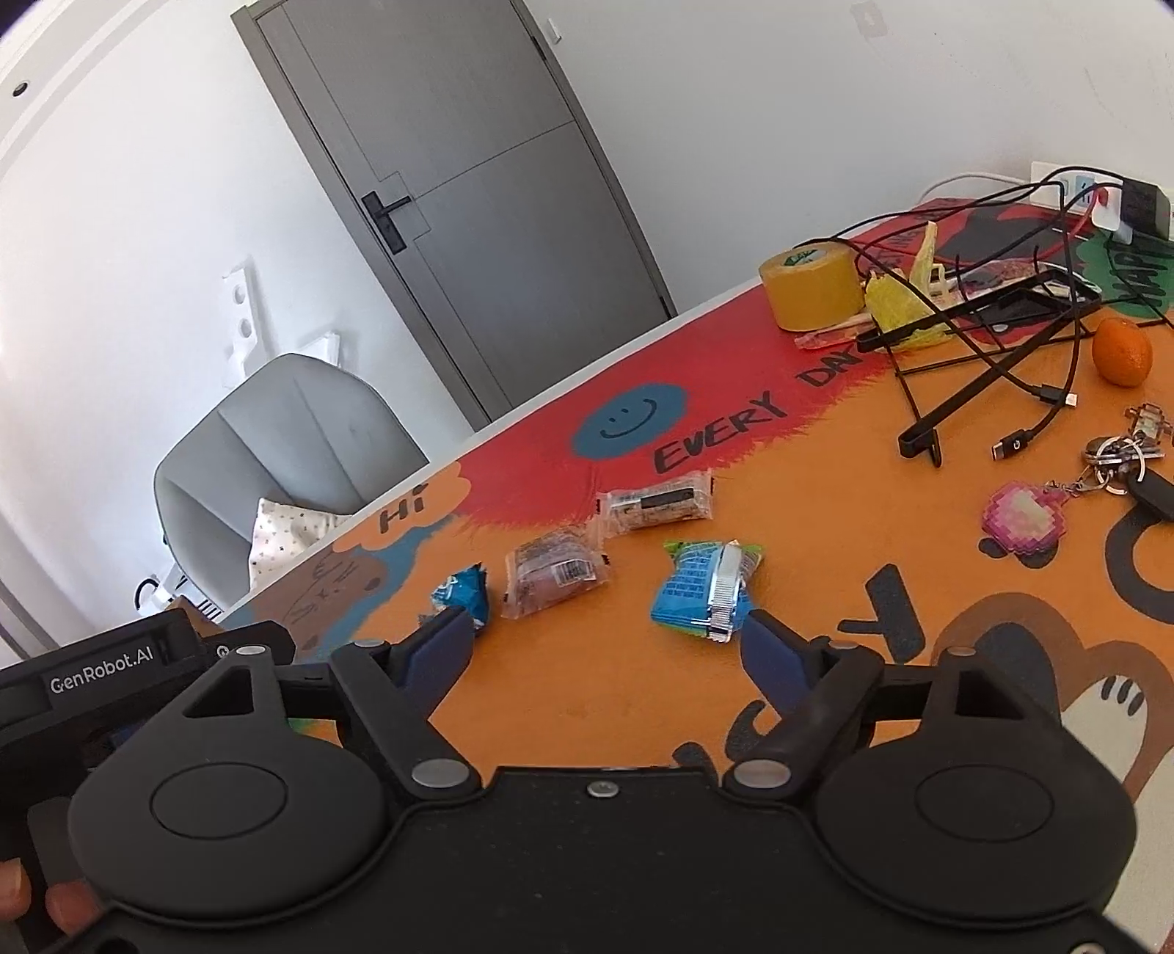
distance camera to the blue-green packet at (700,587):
222 millimetres.
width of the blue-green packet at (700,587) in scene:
36 millimetres.
